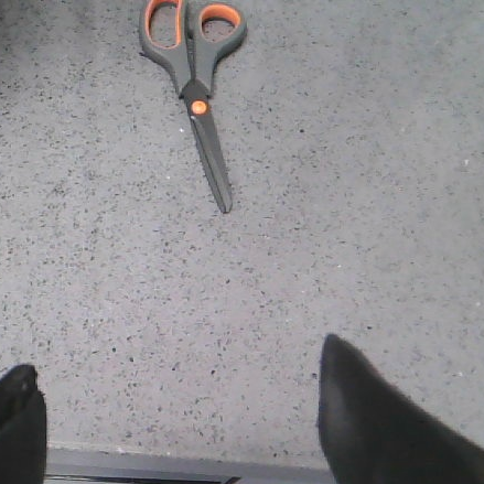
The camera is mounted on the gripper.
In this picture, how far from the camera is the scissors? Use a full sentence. The estimated depth of the scissors from the camera is 376 millimetres.
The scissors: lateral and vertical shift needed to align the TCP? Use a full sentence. In the plane perpendicular to the gripper's axis, the tool must move to align with the scissors by 5 millimetres right and 57 millimetres up.
